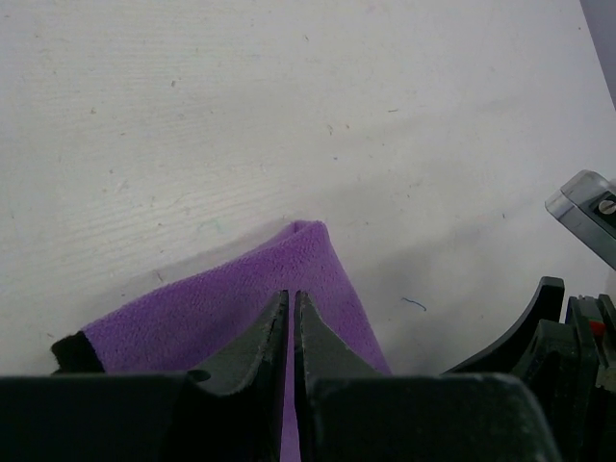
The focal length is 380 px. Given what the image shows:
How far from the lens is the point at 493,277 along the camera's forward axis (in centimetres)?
31.3

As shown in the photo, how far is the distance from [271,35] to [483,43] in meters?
0.233

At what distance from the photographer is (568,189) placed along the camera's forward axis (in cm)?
15.3

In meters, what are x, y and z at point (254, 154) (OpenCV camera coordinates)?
(-0.035, -0.047, 0.222)

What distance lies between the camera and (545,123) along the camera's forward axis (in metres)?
0.395

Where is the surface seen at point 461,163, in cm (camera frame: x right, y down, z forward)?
(12.4, -6.0, 31.5)

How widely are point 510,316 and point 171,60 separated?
31.7 cm

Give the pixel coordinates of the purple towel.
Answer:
(231, 308)

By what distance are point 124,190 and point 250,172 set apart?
68mm

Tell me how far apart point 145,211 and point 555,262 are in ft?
1.211

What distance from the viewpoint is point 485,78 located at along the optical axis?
0.353 m

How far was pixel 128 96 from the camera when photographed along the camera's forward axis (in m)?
0.192

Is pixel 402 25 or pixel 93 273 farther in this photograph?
pixel 402 25

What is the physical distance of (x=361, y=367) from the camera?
7.7 cm

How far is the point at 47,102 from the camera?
0.173 m

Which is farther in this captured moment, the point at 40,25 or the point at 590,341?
the point at 40,25

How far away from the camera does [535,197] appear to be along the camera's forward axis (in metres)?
0.363

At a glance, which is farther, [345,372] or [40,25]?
[40,25]
